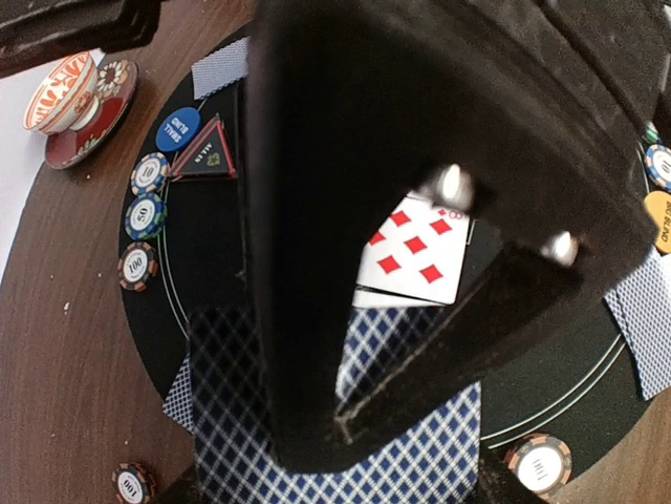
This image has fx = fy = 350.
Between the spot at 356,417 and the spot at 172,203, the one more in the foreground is the spot at 356,417.
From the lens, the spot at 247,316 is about 6.8 centimetres away.
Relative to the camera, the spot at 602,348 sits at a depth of 17.4 centimetres.
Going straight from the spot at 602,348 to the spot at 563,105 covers 21.3 centimetres.
